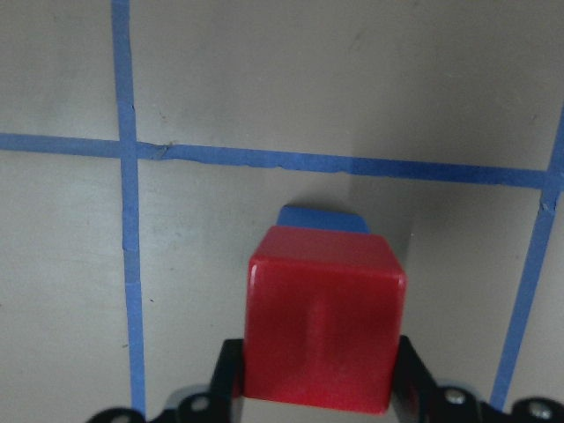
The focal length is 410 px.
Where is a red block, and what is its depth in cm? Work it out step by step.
Position in the image: (326, 293)
Edge pixels: (247, 308), (399, 327)
Size in pixels = sqrt((399 - 247)^2 + (327 - 308)^2) = 153 px
Physical size: about 4.7 cm
Depth = focal length * physical size / size in pixels = 410 * 4.7 / 153 = 12.6 cm
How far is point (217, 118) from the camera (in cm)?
22.7
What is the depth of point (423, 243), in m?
0.239
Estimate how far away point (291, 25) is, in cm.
21.2
